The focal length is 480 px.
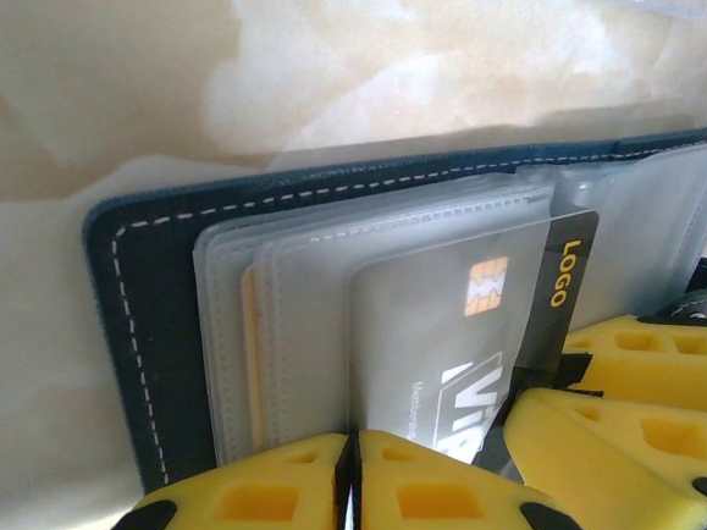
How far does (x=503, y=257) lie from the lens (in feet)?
0.29

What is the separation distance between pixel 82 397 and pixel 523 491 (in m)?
0.07

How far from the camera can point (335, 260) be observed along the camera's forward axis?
0.233 feet

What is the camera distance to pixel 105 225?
5.7 cm

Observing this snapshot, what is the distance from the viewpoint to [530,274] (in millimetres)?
93

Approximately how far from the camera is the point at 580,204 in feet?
0.32

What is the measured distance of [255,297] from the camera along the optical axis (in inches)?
2.66

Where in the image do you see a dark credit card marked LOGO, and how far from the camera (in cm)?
(570, 283), 9.9 cm

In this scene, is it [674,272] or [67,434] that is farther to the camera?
[674,272]

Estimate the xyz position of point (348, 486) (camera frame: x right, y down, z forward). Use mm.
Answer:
(-1, 38, 82)

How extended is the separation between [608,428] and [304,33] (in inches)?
3.51

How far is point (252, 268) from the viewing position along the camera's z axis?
0.213ft

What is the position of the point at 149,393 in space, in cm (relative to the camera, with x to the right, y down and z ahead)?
(-2.9, 1.9, 6.8)

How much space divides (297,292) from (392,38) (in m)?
0.04

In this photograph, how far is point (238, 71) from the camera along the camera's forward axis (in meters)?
0.06

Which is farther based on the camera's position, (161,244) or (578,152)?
(578,152)

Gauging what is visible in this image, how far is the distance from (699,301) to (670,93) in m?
0.06

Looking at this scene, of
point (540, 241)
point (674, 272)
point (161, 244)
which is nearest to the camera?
point (161, 244)
